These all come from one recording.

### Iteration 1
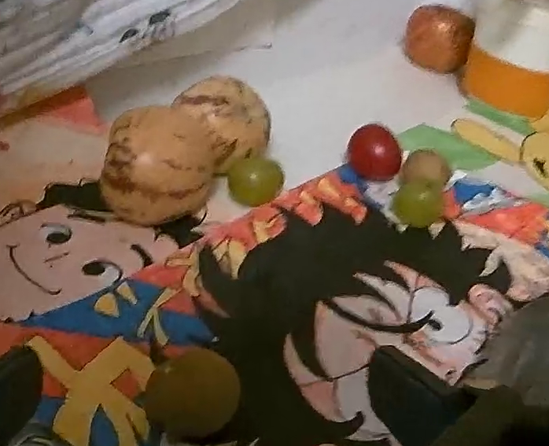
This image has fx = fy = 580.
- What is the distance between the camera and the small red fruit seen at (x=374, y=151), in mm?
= 325
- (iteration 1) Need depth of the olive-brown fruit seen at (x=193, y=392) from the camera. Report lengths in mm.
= 172
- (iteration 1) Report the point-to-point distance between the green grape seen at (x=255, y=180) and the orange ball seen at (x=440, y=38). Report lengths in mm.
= 296

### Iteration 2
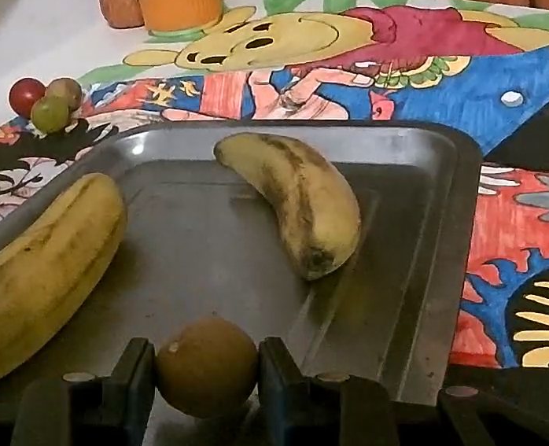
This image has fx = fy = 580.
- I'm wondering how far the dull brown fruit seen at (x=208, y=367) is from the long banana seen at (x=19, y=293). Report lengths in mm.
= 93
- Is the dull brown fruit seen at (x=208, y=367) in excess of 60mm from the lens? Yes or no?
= Yes.
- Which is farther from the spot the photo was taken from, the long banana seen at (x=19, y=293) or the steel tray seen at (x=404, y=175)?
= steel tray
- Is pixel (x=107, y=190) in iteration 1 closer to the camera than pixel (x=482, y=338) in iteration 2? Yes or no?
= No.
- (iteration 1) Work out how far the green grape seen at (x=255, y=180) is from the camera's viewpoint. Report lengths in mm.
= 290
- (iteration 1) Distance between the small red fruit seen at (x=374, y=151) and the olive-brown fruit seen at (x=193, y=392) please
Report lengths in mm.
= 195
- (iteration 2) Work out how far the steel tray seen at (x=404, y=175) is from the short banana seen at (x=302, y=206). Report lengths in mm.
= 77
